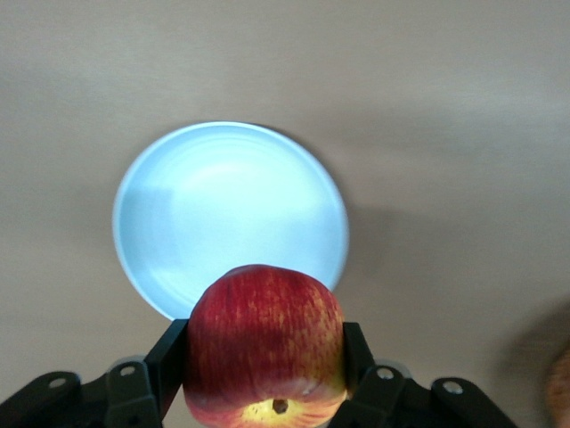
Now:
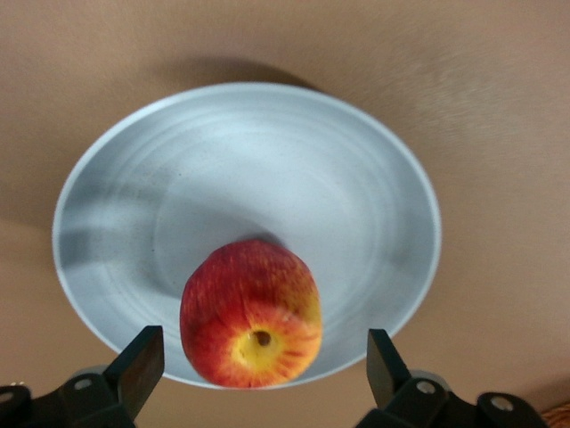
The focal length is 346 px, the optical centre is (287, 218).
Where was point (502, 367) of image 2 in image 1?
[486, 301]
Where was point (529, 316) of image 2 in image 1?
[476, 244]
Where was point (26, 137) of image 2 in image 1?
[100, 192]
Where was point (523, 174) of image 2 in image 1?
[392, 133]
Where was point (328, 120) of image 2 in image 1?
[240, 135]
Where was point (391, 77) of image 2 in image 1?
[272, 103]
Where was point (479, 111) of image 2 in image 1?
[336, 103]
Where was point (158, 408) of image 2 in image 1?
hidden
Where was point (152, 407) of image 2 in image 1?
hidden
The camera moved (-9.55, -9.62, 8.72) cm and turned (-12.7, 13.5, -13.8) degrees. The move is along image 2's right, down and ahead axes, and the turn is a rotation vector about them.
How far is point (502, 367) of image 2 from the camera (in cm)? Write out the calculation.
In image 1: (486, 301)
Lens distortion: small
With the camera's turn undone = (486, 301) rotated by (12.7, -13.5, 13.8) degrees = (371, 249)
Parallax in x = 371 - 502 = -131 px
Pixels from centre = 371 - 287 = 84 px
Depth = (focal length · move right - pixels from centre · move ahead) / parallax = (346 · (-9.55) - 84 · 8.72) / (-131) = (-3304.3 - 732.48) / (-131) = -4036.78 / (-131) = 30.8 cm
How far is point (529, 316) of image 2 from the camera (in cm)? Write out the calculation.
In image 1: (476, 244)
Lens distortion: small
With the camera's turn undone = (476, 244) rotated by (12.7, -13.5, 13.8) degrees = (379, 200)
Parallax in x = 379 - 529 = -150 px
Pixels from centre = 379 - 287 = 92 px
Depth = (focal length · move right - pixels from centre · move ahead) / parallax = (346 · (-9.55) - 92 · 8.72) / (-150) = (-3304.3 - 802.24) / (-150) = -4106.54 / (-150) = 27.4 cm
